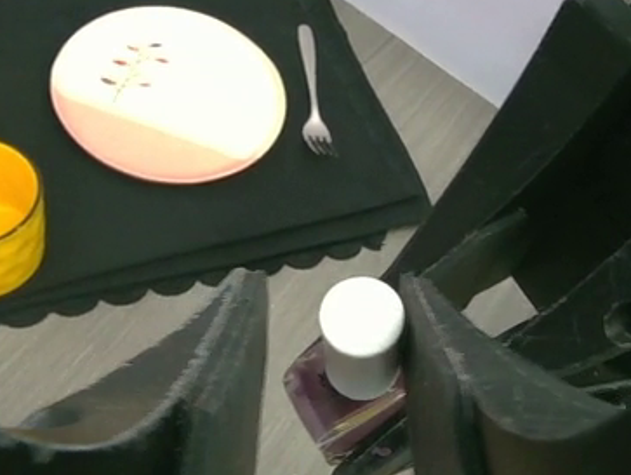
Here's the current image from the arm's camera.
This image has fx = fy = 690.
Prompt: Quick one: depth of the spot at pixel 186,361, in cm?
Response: Roughly 9.3 centimeters from the viewpoint.

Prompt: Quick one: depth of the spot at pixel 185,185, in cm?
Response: Roughly 58.9 centimeters from the viewpoint.

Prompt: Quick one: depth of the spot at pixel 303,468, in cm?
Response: Roughly 50.4 centimeters from the viewpoint.

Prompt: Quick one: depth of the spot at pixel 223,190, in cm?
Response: Roughly 59.6 centimeters from the viewpoint.

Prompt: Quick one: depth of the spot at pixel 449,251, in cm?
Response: Roughly 16.2 centimeters from the viewpoint.

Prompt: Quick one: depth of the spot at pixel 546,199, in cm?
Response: Roughly 16.5 centimeters from the viewpoint.

